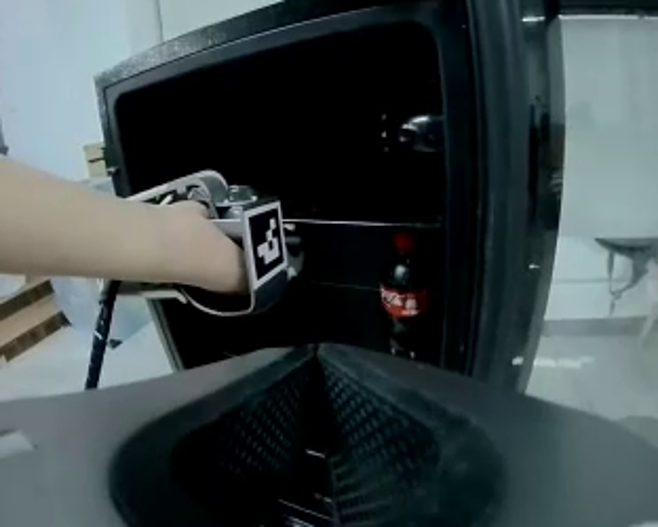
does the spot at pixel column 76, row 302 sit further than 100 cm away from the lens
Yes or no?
yes
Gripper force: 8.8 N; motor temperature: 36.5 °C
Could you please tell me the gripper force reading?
8.8 N
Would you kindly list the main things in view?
An arm, a handheld device, a bottle, a dark compartment, gripper fingers
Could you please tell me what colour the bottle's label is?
Mostly red
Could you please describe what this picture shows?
A person's hand holds a device with a black-and-white square marker in front of an open, dark cabinet-like compartment with a bottle inside, seen from above a gripper.
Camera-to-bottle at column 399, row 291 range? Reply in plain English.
The image puts the bottle at column 399, row 291 at a depth of 36.1 cm.
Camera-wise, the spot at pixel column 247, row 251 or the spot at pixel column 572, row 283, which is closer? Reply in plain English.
In this photo, of the spot at pixel column 247, row 251 and the spot at pixel column 572, row 283, the one closer to the camera is the spot at pixel column 247, row 251.
